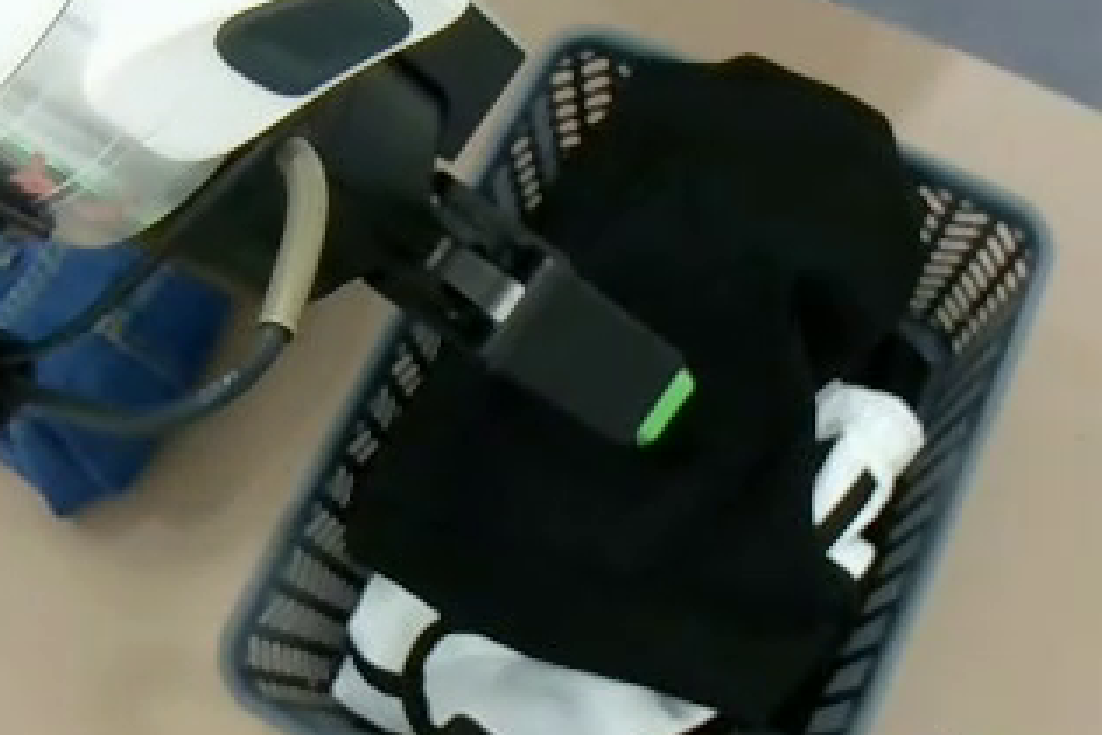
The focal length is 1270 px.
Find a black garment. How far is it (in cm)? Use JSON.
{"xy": [739, 201], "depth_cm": 40.3}
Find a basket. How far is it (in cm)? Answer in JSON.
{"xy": [320, 593], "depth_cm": 49.6}
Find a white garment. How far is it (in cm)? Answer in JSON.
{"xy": [592, 726], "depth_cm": 44.0}
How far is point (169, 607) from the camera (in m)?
0.570
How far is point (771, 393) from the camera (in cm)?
41.3
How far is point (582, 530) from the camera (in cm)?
40.1
